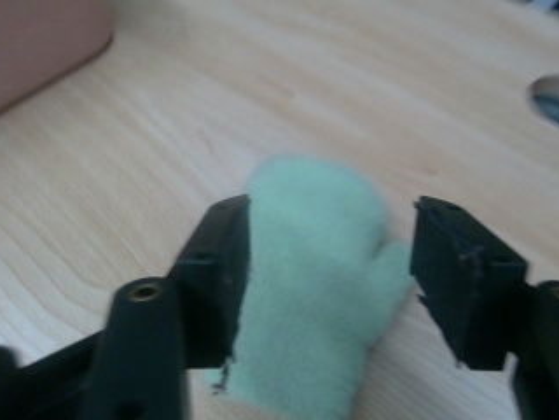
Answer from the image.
Need the closer of the green mitten at 318,289 and point 37,163 to the camera. -> green mitten at 318,289
What's the distance from my viewpoint to point 172,200? I need it in cm. Just the number. -> 20.3
Which of point 191,91 and point 91,212 is at the greater distance from the camera? -> point 191,91
the depth at point 399,356? I need it in cm. Just the number. -> 16.1
Check: point 430,63 nearer than 20 centimeters to camera? (Y/N) -> N
Give me the depth of point 287,91. I need it in cm. Just the number. -> 24.1
Roughly how far is point 91,212 from the green mitten at 318,289 in the actual scene? I need it in cm. Just the number. -> 12.6
